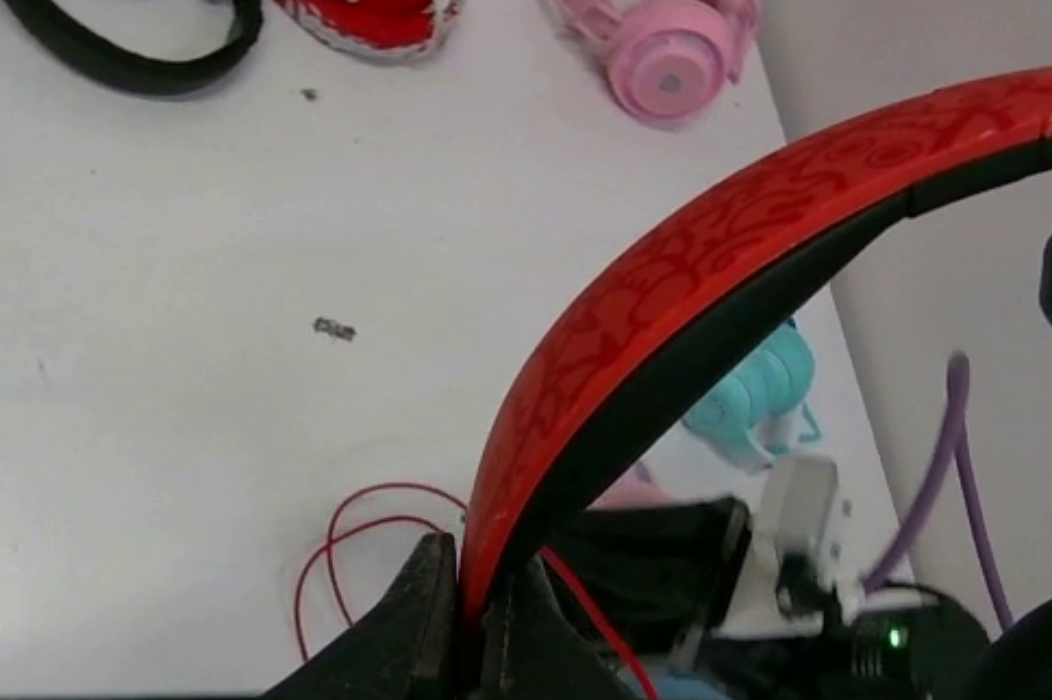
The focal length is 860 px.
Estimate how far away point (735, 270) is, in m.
0.10
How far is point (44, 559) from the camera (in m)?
0.45
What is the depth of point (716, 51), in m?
0.69
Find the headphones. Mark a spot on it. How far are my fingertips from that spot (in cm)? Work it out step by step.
Where the fingertips would meet: pixel (482, 557), depth ~ 14.9 cm
Headphones: pixel (670, 51), depth ~ 68.6 cm
Forward = object depth - fingertip depth = 68.6 - 14.9 = 53.7 cm
Right of the fingertips ~ 13.0 cm
Down from the fingertips ~ -34.9 cm
Straight-line distance = sqrt(forward**2 + right**2 + down**2) = sqrt(53.7**2 + 13.0**2 + (-34.9)**2) = 65.4 cm
